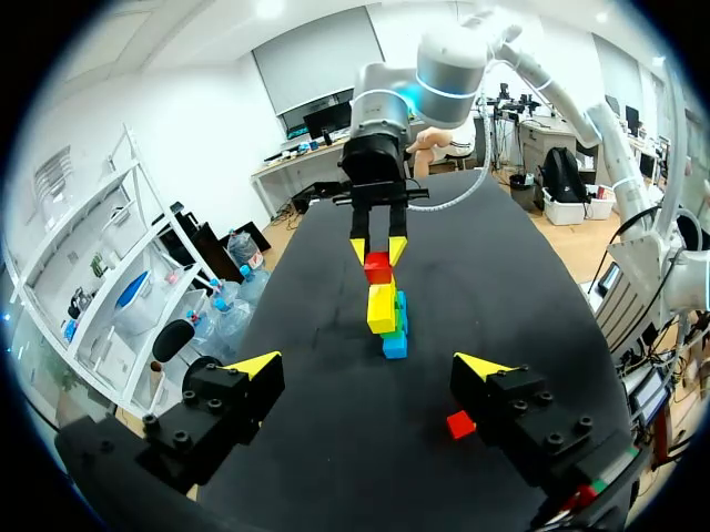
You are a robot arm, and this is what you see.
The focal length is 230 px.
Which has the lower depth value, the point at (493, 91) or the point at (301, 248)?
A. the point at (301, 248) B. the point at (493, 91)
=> A
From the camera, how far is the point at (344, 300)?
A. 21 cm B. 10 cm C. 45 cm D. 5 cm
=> C
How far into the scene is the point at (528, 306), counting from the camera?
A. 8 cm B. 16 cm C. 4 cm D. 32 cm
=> D
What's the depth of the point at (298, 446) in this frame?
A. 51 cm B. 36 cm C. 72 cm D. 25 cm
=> D
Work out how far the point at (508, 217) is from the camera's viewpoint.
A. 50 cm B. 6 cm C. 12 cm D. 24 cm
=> A
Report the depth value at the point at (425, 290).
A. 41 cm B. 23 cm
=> A
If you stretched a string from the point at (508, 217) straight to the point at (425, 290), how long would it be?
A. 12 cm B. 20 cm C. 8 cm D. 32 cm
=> D
